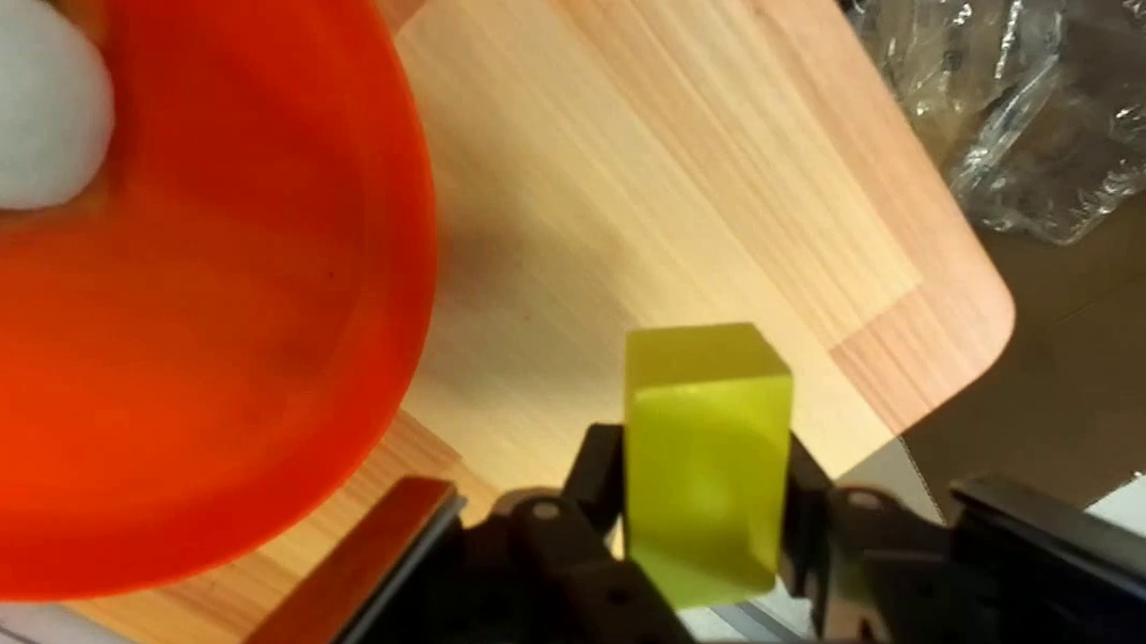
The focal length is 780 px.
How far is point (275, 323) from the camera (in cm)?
18.4
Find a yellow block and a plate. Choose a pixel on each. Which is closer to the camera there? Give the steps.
Yellow block: at (716, 460), depth ≈ 13.6 cm
Plate: at (226, 354), depth ≈ 18.6 cm
Comparison: 13.6 < 18.6
Closer to the camera: yellow block
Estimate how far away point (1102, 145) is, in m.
0.70
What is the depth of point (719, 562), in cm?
13.9
